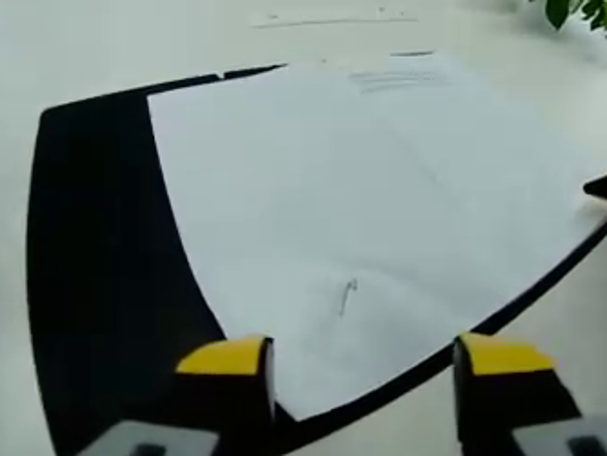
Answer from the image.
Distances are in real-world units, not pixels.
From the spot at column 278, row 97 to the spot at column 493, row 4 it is seventy-seven centimetres.
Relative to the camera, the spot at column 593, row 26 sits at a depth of sixty-six centimetres.
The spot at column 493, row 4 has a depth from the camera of seventy-four centimetres.
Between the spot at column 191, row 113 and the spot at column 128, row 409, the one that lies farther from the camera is the spot at column 191, row 113.
